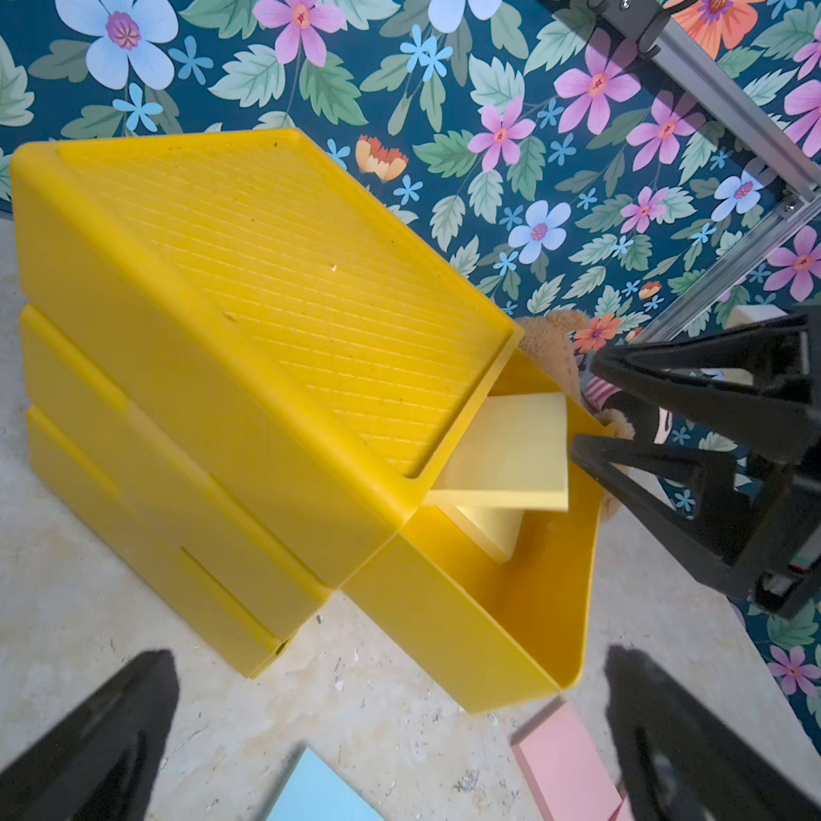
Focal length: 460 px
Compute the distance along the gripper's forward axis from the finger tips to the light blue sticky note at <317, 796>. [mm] About 91 millimeters
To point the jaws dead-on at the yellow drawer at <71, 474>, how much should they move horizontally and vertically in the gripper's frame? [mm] Left 198 millimeters / down 68 millimeters
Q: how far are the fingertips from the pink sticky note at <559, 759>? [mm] About 390 millimeters
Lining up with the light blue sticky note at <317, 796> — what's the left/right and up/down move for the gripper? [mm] Left 50 millimeters / down 240 millimeters
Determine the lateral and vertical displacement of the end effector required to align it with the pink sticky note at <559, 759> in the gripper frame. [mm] Right 136 millimeters / down 329 millimeters
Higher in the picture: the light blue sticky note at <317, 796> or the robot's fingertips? The robot's fingertips
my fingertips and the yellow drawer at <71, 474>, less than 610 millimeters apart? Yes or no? Yes
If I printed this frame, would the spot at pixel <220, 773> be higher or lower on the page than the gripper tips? Lower
